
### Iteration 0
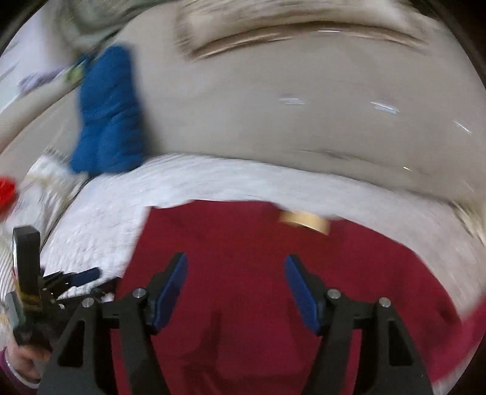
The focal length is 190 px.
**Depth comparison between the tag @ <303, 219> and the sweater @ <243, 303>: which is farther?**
The tag

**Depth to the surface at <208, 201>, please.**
About 27.6 cm

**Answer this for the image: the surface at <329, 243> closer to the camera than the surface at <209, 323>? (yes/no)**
No


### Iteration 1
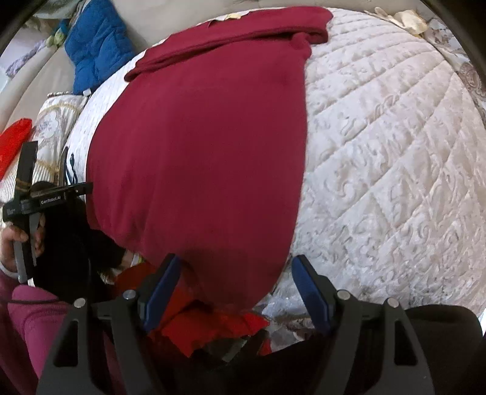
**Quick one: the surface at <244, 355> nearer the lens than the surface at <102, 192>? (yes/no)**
No

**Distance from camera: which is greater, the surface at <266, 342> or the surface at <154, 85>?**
The surface at <266, 342>


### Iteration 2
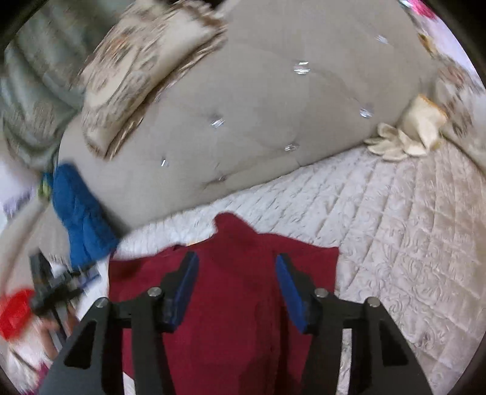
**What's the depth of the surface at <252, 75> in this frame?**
About 22.3 cm

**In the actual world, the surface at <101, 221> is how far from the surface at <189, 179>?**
About 47.2 cm

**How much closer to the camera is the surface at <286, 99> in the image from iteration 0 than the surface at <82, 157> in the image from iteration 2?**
21.0 cm

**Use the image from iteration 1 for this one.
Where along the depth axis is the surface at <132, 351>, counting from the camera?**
About 4.0 cm

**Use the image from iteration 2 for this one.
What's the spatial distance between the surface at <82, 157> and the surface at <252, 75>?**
About 60.5 cm

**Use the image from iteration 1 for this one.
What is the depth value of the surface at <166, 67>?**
About 24.3 cm

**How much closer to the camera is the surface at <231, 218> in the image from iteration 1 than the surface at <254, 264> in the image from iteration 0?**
7.6 cm

